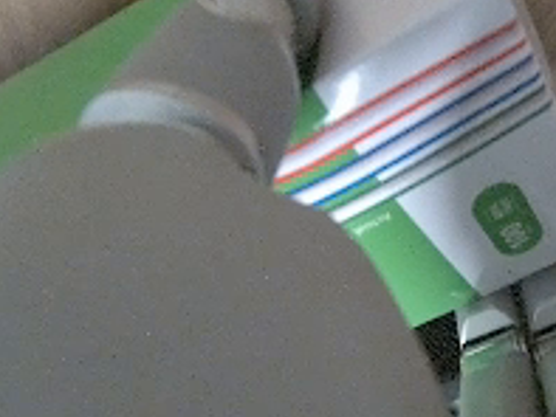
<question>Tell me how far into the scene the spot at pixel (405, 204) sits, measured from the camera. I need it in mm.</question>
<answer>125 mm.</answer>
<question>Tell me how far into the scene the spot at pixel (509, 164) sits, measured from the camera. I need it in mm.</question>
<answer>116 mm.</answer>
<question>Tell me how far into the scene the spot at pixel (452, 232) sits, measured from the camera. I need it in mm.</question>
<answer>129 mm.</answer>
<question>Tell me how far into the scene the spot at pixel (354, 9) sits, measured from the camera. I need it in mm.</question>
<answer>111 mm.</answer>
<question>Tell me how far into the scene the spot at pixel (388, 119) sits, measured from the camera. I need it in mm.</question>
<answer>112 mm.</answer>
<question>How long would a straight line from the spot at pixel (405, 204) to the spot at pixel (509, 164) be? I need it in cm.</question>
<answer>2 cm.</answer>
